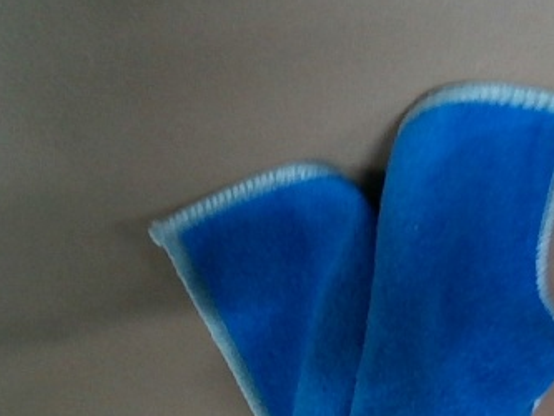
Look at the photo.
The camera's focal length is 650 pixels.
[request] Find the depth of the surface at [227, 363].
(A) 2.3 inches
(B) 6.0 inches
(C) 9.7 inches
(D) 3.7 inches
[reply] C
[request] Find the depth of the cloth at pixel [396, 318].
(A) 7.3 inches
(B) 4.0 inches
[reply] A
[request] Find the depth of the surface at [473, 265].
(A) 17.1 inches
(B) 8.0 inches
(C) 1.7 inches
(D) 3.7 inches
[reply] B
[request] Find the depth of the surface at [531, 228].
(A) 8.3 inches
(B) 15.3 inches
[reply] A
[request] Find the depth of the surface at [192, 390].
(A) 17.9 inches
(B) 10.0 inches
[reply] B
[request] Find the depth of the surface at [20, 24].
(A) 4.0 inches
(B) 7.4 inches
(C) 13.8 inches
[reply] B
